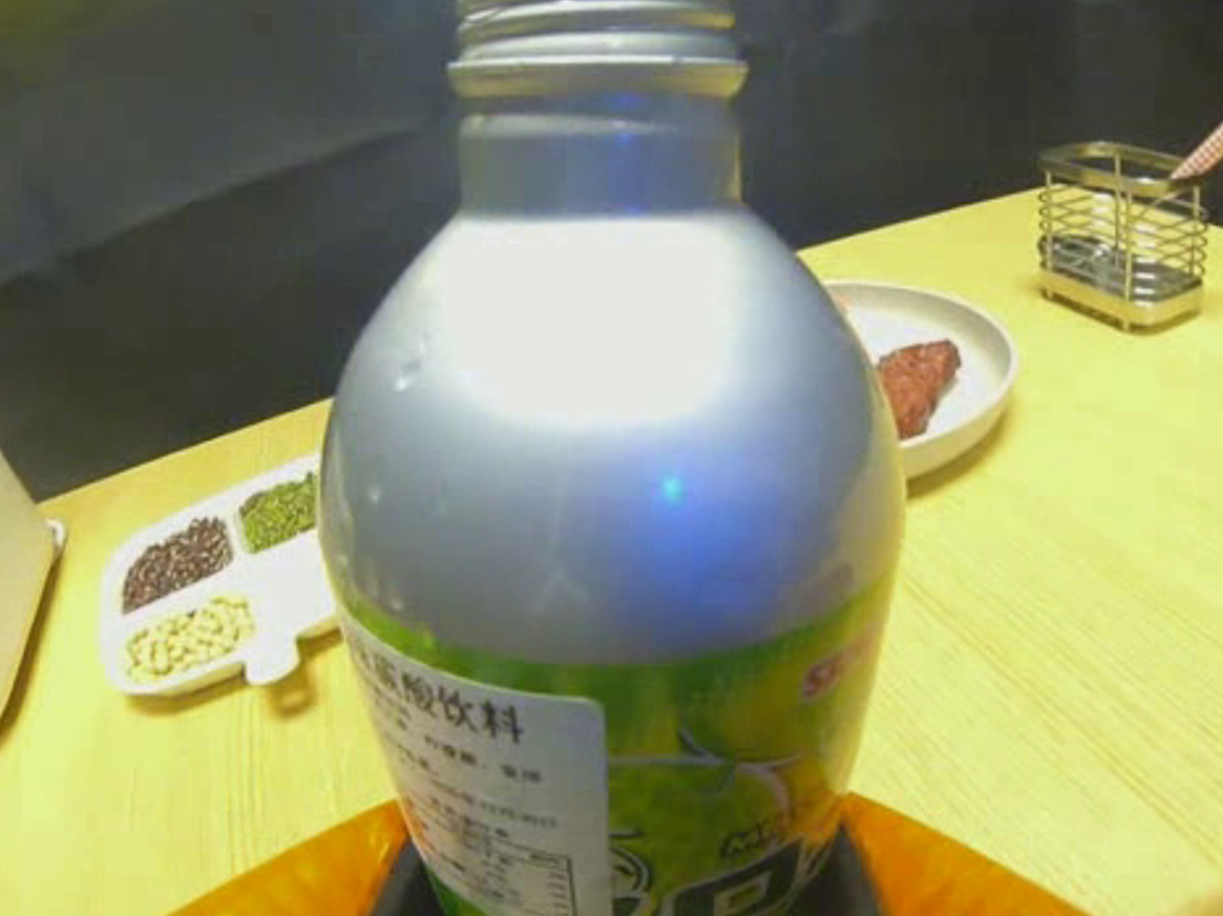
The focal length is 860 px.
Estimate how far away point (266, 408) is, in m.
0.584
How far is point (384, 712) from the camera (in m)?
0.089
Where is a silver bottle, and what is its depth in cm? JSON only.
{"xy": [615, 450], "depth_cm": 7.1}
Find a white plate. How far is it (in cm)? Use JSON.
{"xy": [893, 311], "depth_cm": 45.7}
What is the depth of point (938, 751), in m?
0.223
